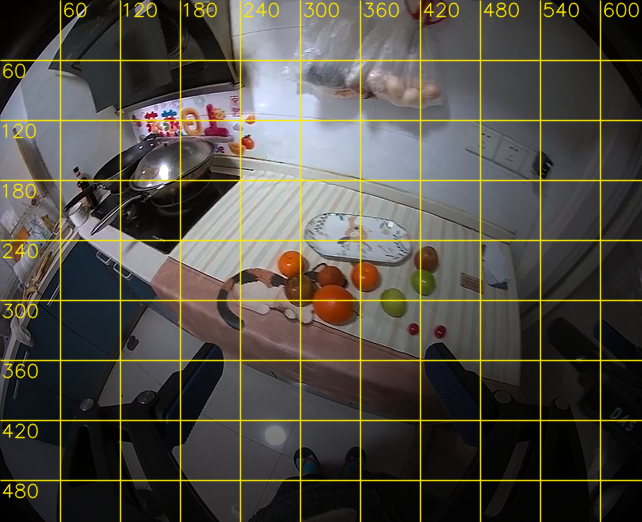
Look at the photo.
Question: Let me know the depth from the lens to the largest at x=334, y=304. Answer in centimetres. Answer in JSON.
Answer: {"estimate_cm": 46.7}

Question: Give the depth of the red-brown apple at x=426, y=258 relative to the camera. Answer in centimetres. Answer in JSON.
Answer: {"estimate_cm": 55.2}

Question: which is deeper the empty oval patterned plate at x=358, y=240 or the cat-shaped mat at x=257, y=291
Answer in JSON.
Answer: {"estimate": "empty oval patterned plate"}

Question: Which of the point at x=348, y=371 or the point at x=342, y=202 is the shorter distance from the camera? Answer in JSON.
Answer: {"estimate": "point at x=348, y=371"}

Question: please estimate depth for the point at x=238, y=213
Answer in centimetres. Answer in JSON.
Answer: {"estimate_cm": 70.9}

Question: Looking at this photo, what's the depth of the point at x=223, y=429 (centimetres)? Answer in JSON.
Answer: {"estimate_cm": 97.3}

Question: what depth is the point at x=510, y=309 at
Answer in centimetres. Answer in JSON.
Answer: {"estimate_cm": 52.5}

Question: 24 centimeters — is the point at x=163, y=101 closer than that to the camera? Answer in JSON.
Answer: {"estimate": false}

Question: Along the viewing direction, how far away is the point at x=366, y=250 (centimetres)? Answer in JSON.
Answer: {"estimate_cm": 62.0}

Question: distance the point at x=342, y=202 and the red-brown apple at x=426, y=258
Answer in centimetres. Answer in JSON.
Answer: {"estimate_cm": 32.6}

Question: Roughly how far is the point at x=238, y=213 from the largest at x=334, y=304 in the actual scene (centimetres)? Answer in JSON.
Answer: {"estimate_cm": 44.4}

